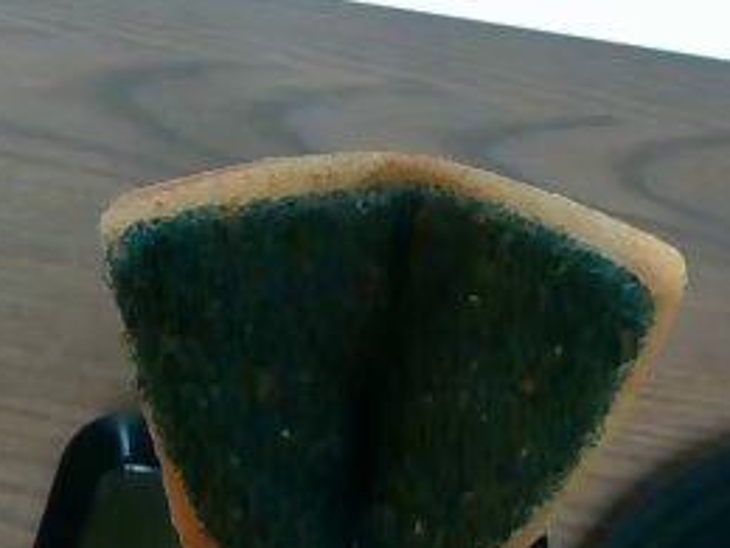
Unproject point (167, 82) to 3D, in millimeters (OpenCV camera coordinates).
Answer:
(-106, -102, 487)

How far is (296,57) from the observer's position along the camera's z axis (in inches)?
20.18

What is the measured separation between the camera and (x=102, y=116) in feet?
1.537

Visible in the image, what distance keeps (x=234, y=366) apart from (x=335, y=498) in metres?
0.015

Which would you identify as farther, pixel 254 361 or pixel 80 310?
pixel 80 310

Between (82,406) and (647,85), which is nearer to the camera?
(82,406)

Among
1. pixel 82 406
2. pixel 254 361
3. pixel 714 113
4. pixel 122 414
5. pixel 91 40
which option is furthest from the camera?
pixel 714 113

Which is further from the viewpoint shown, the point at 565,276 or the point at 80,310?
the point at 80,310

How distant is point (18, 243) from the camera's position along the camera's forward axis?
0.421 meters

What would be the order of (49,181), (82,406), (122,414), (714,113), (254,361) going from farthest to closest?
(714,113) > (49,181) > (82,406) > (122,414) > (254,361)

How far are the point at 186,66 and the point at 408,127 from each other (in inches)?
4.93

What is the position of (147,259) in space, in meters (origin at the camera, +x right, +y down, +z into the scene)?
(-0.020, -0.001, 0.082)

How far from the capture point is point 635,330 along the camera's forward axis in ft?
0.277

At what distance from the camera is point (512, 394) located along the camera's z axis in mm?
84

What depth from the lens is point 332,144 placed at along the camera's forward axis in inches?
19.02

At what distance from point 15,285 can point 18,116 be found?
10.0 centimetres

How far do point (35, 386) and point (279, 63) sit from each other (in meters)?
0.225

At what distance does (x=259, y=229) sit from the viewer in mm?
83

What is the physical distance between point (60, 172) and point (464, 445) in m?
0.400

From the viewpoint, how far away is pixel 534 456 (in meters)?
0.085

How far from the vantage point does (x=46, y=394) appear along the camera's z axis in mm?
385

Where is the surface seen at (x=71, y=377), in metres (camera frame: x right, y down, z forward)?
(-0.127, 0.045, 0.391)
